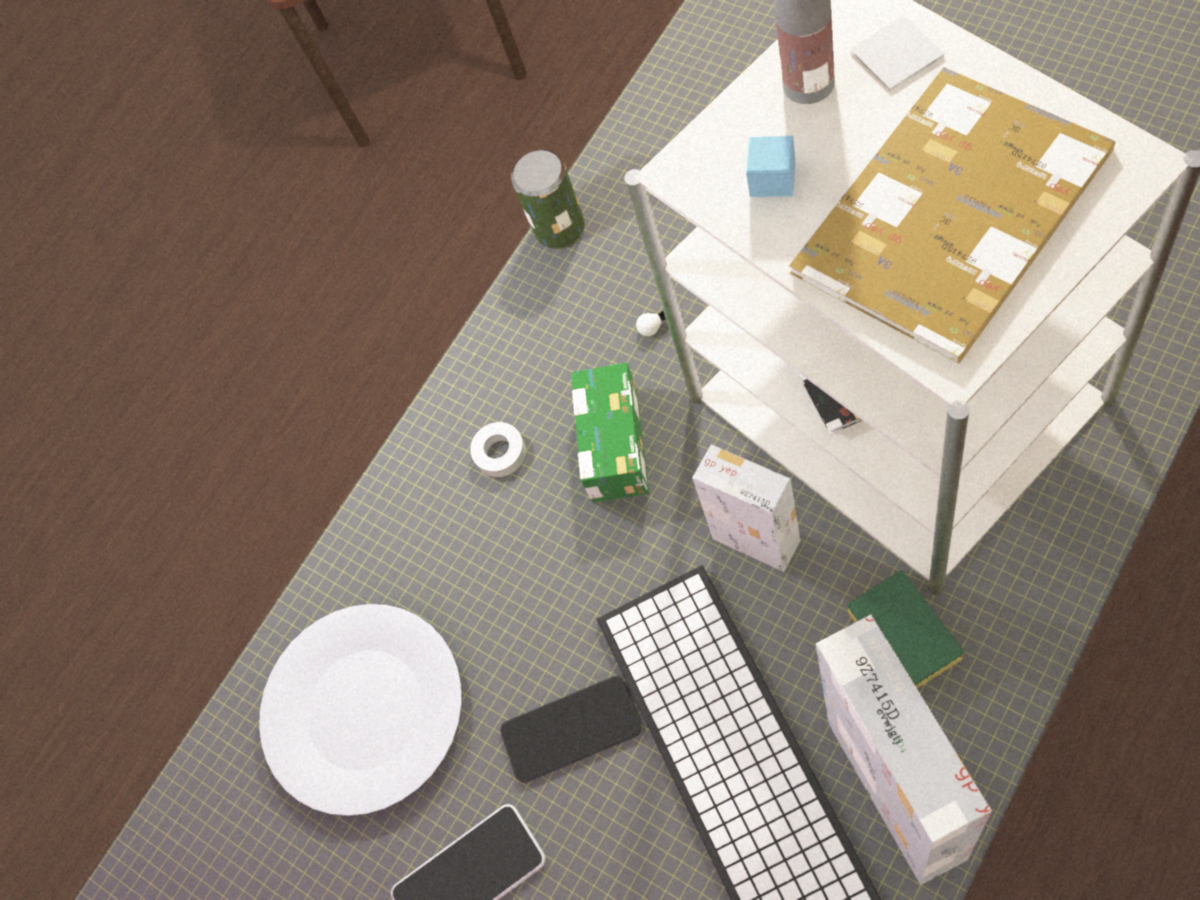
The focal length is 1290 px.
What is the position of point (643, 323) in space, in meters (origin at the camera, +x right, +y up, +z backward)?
(0.051, 0.150, -1.523)

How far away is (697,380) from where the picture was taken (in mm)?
1449

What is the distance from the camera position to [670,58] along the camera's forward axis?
1.711 metres

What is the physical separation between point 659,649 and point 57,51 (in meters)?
2.588

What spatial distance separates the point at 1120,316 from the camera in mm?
1436

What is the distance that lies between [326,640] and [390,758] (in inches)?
6.17

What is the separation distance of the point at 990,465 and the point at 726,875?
1.559 feet

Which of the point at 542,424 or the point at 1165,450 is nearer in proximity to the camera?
the point at 1165,450

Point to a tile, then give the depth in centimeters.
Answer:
(897,52), 110.7 centimeters

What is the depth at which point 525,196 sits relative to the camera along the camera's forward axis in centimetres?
152.2

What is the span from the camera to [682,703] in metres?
1.337

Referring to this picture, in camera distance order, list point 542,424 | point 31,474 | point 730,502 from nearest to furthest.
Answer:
point 730,502 → point 542,424 → point 31,474

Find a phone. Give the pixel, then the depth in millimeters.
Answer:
[477, 863], 1319 millimeters

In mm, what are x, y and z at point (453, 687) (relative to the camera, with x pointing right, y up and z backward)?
(-159, -257, -1392)

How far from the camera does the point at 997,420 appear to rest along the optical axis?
3.632 feet

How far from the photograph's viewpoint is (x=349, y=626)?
4.756 feet

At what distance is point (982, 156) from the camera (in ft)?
3.410

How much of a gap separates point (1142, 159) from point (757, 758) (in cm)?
66.7

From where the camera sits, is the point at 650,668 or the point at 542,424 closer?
the point at 650,668
